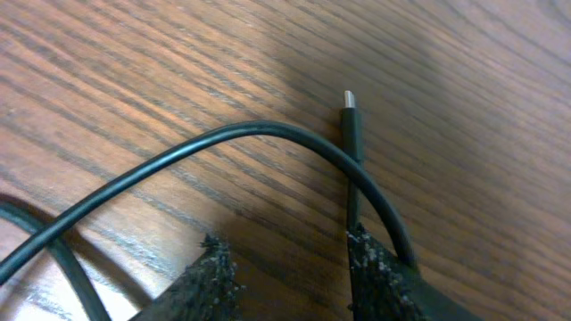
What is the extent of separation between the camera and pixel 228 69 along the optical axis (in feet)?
0.374

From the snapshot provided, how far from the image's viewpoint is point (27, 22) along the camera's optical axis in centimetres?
10.2

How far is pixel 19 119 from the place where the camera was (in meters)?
0.096

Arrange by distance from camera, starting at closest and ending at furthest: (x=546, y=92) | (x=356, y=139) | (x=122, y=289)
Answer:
1. (x=122, y=289)
2. (x=356, y=139)
3. (x=546, y=92)

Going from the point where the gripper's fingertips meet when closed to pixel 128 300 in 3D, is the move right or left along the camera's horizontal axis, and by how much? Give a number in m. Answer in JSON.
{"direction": "left", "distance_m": 0.049}

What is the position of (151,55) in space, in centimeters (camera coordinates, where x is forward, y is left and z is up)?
(10.9, 5.0, 3.9)

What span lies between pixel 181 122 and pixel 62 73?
4.4 centimetres

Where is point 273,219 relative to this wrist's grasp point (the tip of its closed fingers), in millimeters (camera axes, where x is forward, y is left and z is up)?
(11, 3, 13)

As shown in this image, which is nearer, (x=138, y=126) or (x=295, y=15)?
(x=138, y=126)

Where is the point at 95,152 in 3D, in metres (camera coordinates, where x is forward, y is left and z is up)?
(0.098, 0.064, 0.002)

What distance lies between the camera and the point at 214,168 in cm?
10.6

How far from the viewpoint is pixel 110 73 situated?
4.11 inches

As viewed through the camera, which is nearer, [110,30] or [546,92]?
[110,30]

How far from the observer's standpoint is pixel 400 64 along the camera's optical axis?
0.430 ft

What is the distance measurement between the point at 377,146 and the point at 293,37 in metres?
0.058

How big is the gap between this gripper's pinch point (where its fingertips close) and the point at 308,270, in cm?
1.5

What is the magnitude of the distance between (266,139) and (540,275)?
0.433 feet

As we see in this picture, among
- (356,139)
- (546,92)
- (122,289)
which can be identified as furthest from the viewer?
(546,92)

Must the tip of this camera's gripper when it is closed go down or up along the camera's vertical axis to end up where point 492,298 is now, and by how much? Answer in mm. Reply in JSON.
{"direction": "down", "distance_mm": 22}

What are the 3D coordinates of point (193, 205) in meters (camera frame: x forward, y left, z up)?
(0.102, 0.031, -0.016)

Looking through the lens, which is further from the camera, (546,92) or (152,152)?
(546,92)

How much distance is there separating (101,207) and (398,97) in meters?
0.124

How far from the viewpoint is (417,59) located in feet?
0.439

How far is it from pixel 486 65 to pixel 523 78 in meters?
0.022

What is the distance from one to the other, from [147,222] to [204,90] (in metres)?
0.052

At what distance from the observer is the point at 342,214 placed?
112 mm

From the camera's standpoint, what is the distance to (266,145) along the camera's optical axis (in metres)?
0.111
